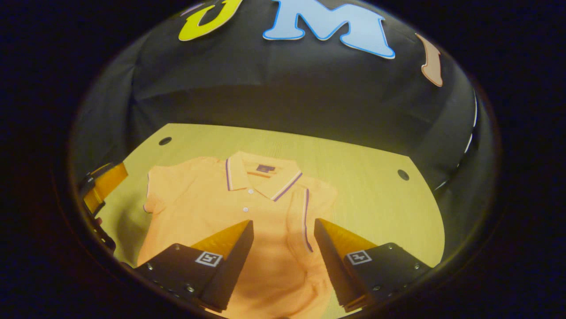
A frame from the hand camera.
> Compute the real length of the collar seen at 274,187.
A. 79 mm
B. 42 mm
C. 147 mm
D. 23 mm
C
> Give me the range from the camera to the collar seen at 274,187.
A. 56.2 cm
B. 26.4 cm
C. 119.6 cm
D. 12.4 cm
B
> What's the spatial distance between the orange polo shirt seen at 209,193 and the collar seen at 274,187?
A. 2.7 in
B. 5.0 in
B
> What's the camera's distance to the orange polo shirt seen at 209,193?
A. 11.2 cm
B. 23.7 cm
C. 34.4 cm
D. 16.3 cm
B
